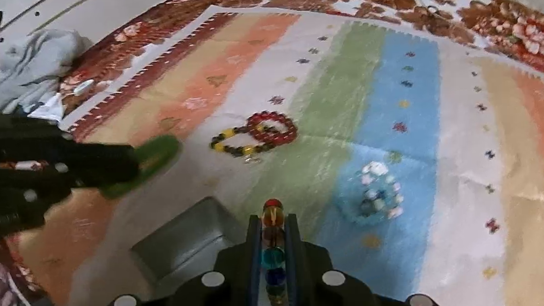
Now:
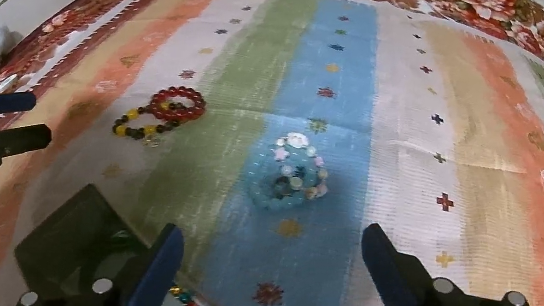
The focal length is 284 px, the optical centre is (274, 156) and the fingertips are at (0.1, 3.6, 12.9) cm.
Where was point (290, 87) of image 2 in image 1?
[369, 120]
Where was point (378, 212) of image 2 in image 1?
[440, 231]
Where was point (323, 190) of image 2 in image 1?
[399, 211]
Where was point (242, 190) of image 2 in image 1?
[335, 208]
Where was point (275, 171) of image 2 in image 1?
[361, 193]
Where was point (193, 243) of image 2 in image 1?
[294, 249]
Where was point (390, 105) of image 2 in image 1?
[452, 141]
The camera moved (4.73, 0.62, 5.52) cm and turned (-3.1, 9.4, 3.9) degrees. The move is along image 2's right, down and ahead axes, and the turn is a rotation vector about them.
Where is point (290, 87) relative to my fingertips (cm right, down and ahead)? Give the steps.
Match in image 1: (369, 120)
Lens distortion: too large to triangulate
Estimated depth ≈ 34.5 cm
Right of the camera ≈ 2.0 cm
Down from the camera ≈ -8.6 cm
Offset = (right, down, depth) - fingertips = (2.0, -8.6, 34.5) - (0.1, 3.6, 12.9) = (1.9, -12.2, 21.6) cm
Between the fingers? no
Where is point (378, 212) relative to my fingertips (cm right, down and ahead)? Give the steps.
Match in image 1: (440, 231)
Lens distortion: too large to triangulate
Estimated depth ≈ 23.8 cm
Right of the camera ≈ 9.3 cm
Down from the camera ≈ 5.0 cm
Offset = (right, down, depth) - fingertips = (9.3, 5.0, 23.8) - (0.1, 3.6, 12.9) = (9.2, 1.4, 10.9) cm
Between the fingers? no
